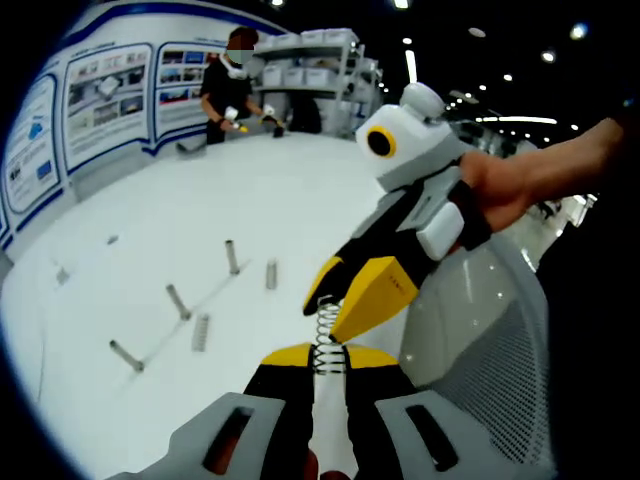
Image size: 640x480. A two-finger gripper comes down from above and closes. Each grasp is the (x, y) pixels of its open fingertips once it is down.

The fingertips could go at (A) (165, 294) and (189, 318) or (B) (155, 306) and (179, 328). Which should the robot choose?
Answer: A

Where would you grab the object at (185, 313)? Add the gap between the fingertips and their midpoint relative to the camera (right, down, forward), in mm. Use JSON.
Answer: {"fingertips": [[164, 316], [193, 291]], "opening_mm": 54, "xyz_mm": [-178, 73, 211]}

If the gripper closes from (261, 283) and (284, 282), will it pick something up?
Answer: No

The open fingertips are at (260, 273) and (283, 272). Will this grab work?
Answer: Yes

